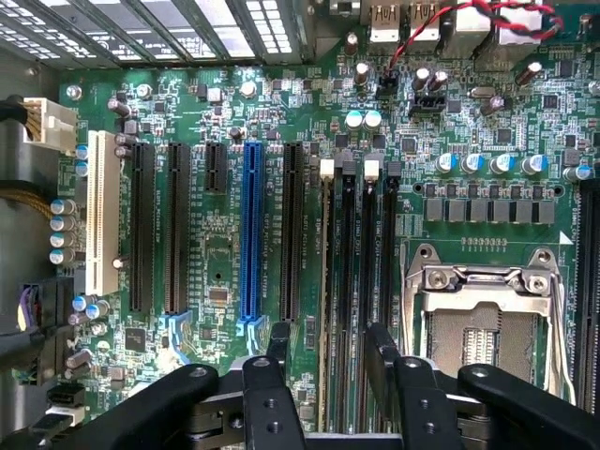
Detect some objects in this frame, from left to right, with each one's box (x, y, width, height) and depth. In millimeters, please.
cylindrical capacitor: [50, 232, 25, 16]; 200 mm
cylindrical capacitor: [66, 349, 27, 19]; 201 mm
white expansion slot: [85, 130, 35, 165]; 189 mm
cylindrical capacitor: [107, 98, 24, 20]; 195 mm
black expansion slot: [129, 143, 27, 170]; 192 mm
black expansion slot: [164, 143, 27, 171]; 194 mm
blue expansion slot: [239, 142, 25, 180]; 189 mm
black expansion slot: [280, 142, 24, 179]; 189 mm
cylindrical capacitor: [345, 110, 18, 20]; 181 mm
cylindrical capacitor: [354, 62, 14, 24]; 175 mm
cylindrical capacitor: [364, 111, 18, 20]; 179 mm
cylindrical capacitor: [412, 68, 17, 23]; 173 mm
cylindrical capacitor: [428, 71, 20, 21]; 172 mm
cylindrical capacitor: [435, 153, 22, 20]; 177 mm
cylindrical capacitor: [460, 154, 24, 19]; 175 mm
cylindrical capacitor: [480, 96, 25, 20]; 169 mm
cylindrical capacitor: [489, 154, 26, 20]; 173 mm
cylindrical capacitor: [515, 62, 28, 24]; 167 mm
cylindrical capacitor: [521, 155, 27, 20]; 172 mm
cylindrical capacitor: [562, 165, 31, 18]; 171 mm

